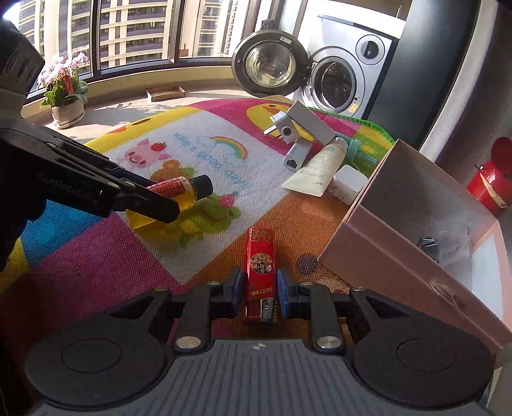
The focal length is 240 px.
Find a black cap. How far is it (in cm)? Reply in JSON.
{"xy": [201, 182], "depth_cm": 20.0}
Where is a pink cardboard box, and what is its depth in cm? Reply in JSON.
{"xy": [409, 201], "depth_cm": 29.4}
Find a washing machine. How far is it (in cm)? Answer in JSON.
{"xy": [338, 74], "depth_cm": 127.9}
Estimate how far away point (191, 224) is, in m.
0.201
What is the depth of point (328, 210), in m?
0.249
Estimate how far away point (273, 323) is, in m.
0.120
